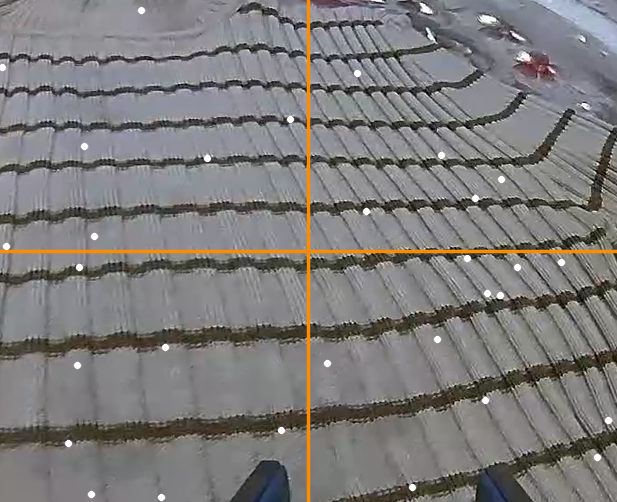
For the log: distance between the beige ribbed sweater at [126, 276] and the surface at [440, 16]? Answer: around 12.7 in
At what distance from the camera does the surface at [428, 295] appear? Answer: around 8.5 in
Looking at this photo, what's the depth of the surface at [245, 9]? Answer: around 13.0 in
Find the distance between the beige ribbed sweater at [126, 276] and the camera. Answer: around 7.7 in
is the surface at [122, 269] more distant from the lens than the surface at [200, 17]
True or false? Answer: false
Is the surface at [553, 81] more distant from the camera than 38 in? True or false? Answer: false
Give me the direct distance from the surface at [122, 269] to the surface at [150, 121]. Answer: around 3.3 in
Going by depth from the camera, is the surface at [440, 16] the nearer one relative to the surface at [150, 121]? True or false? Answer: false
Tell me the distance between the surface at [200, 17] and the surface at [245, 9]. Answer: around 0.9 in
